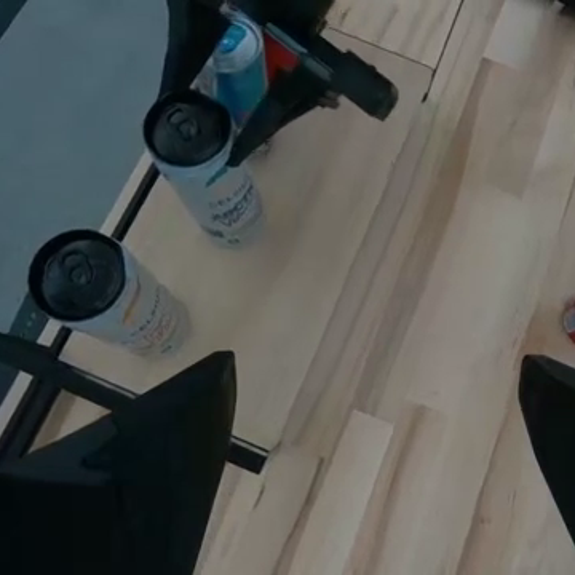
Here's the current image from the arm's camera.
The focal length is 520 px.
False or true: from the camera, it is false that the white can seen at (x=95, y=289) is right of the blue can seen at (x=240, y=69)? true
If the arm slides the blue can seen at (x=240, y=69) to the left in the image, does that move it toward or away from the white can seen at (x=95, y=289)? toward
